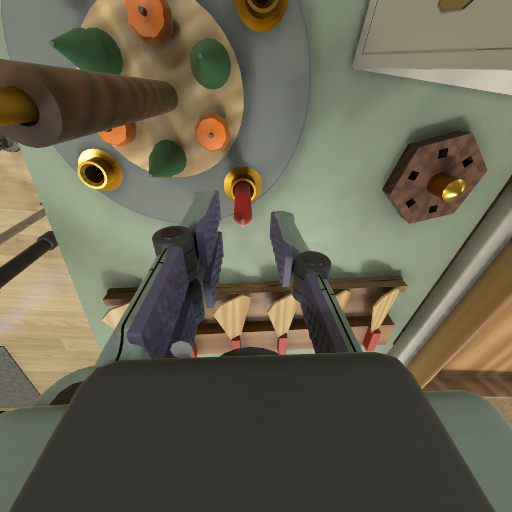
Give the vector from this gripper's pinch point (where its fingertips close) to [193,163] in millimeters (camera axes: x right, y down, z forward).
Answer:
(-49, -72, 77)

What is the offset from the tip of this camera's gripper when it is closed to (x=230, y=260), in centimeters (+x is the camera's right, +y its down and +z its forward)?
(-2.8, 1.5, 18.2)

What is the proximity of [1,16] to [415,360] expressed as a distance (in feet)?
2.079

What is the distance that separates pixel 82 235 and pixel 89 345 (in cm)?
167.9

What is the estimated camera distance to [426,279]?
13.77 inches

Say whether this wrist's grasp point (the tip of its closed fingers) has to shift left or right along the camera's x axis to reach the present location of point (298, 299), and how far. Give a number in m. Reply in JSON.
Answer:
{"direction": "right", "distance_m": 0.024}

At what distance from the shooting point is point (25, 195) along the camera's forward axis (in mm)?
1006

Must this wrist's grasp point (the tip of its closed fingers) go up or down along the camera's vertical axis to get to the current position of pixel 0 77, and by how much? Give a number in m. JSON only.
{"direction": "up", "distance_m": 0.036}

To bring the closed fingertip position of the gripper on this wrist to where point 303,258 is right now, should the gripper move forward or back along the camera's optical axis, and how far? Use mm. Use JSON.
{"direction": "back", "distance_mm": 32}

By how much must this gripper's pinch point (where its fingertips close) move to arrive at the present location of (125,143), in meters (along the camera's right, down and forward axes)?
(-0.095, -0.078, 0.053)

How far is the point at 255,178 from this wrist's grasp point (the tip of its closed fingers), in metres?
0.122

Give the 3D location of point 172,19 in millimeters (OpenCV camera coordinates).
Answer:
(-55, -156, 158)

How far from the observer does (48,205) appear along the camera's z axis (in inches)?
10.31

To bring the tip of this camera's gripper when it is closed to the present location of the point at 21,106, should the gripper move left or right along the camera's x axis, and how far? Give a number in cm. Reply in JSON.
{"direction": "left", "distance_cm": 5.3}

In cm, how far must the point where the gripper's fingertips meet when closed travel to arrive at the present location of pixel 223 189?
12.6

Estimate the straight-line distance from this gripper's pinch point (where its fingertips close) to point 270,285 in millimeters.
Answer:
207

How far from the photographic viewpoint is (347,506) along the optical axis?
0.015 metres

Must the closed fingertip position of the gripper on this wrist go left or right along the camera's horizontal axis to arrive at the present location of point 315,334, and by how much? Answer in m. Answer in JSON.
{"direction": "right", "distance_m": 0.026}

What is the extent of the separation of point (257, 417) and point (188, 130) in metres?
0.217

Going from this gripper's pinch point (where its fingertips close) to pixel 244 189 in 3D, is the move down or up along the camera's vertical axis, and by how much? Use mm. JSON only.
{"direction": "up", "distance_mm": 49}
